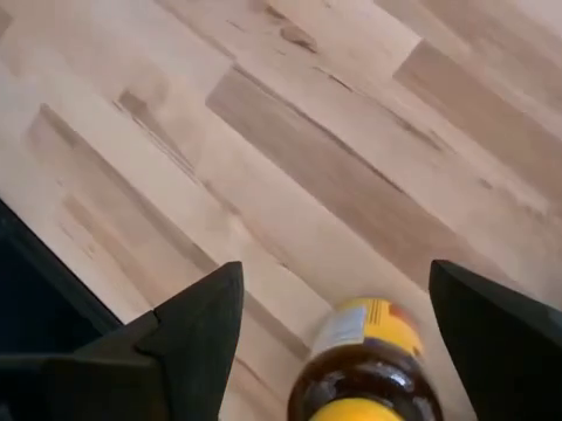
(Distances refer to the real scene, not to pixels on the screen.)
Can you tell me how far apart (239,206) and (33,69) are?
24.5 centimetres

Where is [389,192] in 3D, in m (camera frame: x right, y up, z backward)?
(0.081, 0.014, -0.279)

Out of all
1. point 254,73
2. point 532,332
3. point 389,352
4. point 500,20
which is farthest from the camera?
point 254,73

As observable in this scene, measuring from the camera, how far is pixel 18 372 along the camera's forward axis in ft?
0.119

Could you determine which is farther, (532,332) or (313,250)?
(313,250)

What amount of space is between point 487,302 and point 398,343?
0.124 m

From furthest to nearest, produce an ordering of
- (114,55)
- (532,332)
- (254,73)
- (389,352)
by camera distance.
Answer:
(114,55) → (254,73) → (389,352) → (532,332)

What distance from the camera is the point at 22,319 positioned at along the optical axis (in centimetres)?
35.5

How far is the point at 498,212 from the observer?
0.256 meters

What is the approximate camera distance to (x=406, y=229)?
27.5 cm

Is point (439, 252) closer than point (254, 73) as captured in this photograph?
Yes

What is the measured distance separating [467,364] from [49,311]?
374 millimetres

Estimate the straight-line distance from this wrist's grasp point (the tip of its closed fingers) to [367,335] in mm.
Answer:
98

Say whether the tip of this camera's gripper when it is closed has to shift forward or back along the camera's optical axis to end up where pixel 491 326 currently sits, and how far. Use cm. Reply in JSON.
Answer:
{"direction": "back", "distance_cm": 3.4}

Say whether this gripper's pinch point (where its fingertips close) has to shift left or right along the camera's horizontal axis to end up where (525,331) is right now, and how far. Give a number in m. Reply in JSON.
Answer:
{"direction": "right", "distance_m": 0.025}

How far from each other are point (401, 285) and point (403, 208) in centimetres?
5.8

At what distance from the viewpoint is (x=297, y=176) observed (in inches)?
11.86

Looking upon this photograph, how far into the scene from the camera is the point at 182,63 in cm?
33.2

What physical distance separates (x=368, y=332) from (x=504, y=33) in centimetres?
22.7

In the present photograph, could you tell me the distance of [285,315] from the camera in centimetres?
30.5

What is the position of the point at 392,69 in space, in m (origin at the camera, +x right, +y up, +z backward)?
(0.084, 0.105, -0.278)

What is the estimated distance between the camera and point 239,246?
1.040 feet

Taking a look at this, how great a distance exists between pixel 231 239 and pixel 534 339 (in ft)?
0.889

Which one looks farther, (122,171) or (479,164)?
(122,171)

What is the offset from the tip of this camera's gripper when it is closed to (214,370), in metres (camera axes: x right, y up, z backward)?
(-0.032, -0.016, 0.026)

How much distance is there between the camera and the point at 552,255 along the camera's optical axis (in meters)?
0.245

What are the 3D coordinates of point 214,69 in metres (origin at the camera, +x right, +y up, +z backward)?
(-0.055, 0.118, -0.323)
